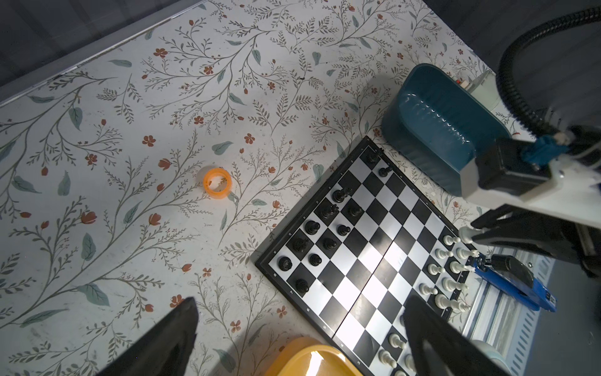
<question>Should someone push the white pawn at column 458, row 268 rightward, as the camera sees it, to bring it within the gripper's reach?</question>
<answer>no</answer>
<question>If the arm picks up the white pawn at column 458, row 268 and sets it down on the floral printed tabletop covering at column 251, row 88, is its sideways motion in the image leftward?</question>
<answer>yes</answer>
